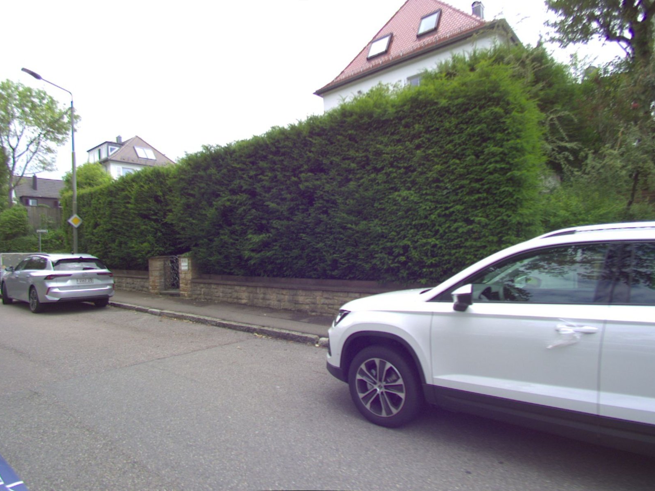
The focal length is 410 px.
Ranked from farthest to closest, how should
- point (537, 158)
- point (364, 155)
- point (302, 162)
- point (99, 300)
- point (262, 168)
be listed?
point (99, 300) → point (262, 168) → point (302, 162) → point (364, 155) → point (537, 158)

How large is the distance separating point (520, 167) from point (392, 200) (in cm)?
208

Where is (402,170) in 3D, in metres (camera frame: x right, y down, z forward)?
(1.29, -1.28, 7.18)

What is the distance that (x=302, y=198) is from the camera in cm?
861

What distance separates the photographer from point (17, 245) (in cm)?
2966

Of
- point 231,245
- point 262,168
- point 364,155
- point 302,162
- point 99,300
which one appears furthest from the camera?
point 99,300

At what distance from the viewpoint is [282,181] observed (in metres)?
8.98

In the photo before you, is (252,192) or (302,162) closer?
(302,162)

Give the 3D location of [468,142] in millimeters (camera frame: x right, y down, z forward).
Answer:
(2166, -1537, 6401)

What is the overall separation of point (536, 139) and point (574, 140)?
228cm

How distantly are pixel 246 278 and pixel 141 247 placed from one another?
15.0ft

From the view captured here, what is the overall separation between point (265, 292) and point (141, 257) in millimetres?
5615

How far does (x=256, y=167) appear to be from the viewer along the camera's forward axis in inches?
375

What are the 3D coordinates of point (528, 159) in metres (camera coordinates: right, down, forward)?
(2.87, -1.19, 6.01)

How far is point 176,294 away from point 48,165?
31.6m

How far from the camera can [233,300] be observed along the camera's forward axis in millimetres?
9937

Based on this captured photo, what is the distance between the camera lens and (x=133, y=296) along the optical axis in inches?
485

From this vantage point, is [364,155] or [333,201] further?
[333,201]

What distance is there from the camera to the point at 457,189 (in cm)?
661

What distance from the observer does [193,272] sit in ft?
36.9

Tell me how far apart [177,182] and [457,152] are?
804 centimetres

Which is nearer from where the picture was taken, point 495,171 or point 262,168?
point 495,171

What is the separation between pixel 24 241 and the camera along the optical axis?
29.8m
